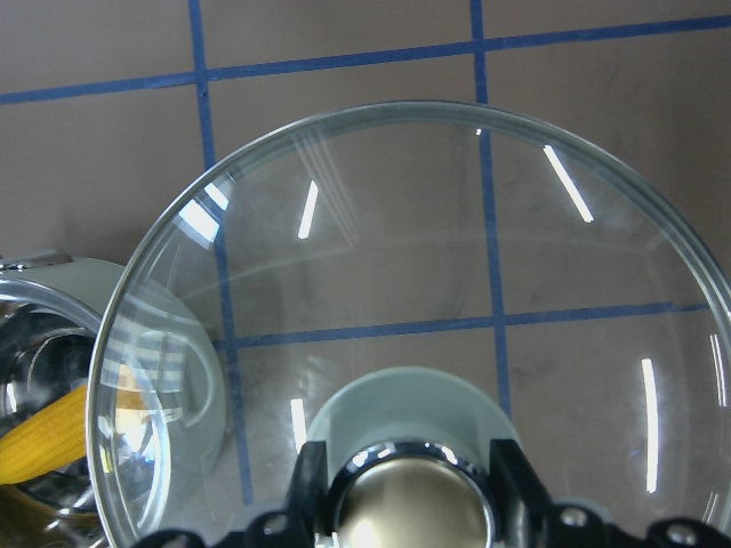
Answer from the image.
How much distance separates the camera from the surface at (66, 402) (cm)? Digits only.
40.3

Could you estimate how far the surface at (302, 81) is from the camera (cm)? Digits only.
45.9

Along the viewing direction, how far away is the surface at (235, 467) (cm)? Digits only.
47.4

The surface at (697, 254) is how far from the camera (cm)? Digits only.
18.0

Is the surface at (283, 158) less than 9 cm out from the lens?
No

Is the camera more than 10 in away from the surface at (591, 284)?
Yes

